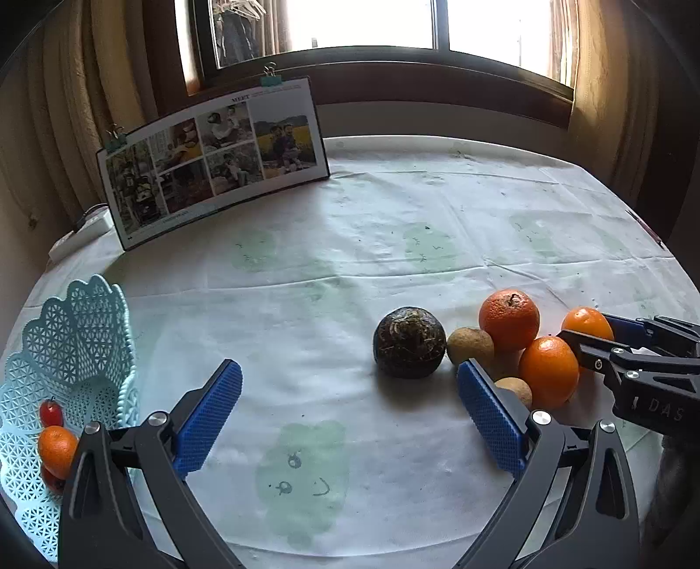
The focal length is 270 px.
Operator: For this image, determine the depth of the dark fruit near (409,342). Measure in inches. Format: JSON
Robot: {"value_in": 5.2}
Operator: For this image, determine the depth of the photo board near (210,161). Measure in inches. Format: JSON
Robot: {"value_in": 10.5}
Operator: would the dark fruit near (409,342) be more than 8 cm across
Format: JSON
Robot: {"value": false}
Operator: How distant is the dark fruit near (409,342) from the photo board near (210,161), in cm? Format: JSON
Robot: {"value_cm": 29.5}
